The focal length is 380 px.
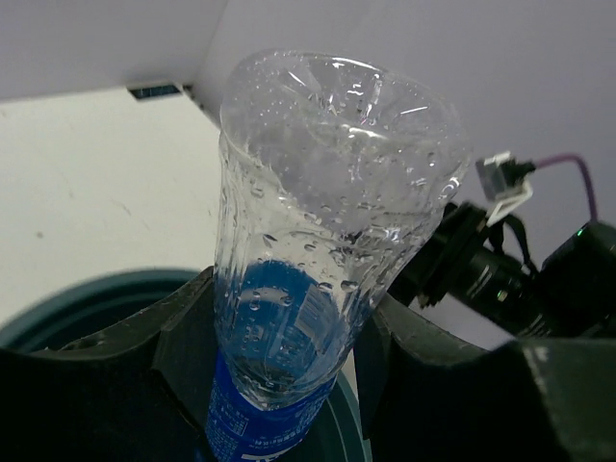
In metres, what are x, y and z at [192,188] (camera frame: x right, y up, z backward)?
(-0.179, 0.077, -0.622)

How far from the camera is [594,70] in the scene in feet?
1.537

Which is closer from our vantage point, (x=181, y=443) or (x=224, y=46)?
(x=181, y=443)

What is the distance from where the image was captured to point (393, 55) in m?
0.588

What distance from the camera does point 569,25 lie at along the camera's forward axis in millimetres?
464

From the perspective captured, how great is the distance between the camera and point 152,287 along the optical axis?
229mm

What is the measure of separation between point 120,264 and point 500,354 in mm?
514

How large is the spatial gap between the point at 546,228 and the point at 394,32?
37.8 cm

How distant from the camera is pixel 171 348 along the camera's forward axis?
72 mm

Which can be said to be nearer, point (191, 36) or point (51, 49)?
point (51, 49)

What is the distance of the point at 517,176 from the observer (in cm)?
32.0

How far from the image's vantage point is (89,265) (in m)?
0.461

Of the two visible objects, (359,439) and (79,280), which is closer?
(359,439)

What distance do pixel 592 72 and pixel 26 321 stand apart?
2.057 feet

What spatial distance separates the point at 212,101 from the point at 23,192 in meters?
0.443

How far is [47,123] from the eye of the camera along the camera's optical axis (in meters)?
0.545

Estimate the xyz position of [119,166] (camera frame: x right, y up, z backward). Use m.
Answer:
(-0.275, 0.103, -0.570)

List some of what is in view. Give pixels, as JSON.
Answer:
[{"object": "bottle", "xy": [318, 242]}]
